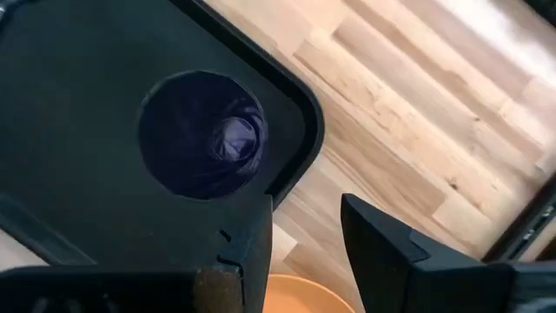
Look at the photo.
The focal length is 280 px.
Find the distance between the surface at x=496, y=131 and the camera. I need it in cm. Answer in a sentence. -> The photo places the surface at x=496, y=131 at a depth of 35.5 cm.
Find the distance between the surface at x=494, y=156 and the camera. I need it in cm. Answer in a sentence. -> The photo places the surface at x=494, y=156 at a depth of 35.7 cm.
Find the distance between the surface at x=380, y=76 and the camera. I need it in cm. Answer in a sentence. -> The photo places the surface at x=380, y=76 at a depth of 35.0 cm.
Find the distance between the surface at x=396, y=238 and the camera. I need it in cm. Answer in a sentence. -> The photo places the surface at x=396, y=238 at a depth of 7.0 cm.
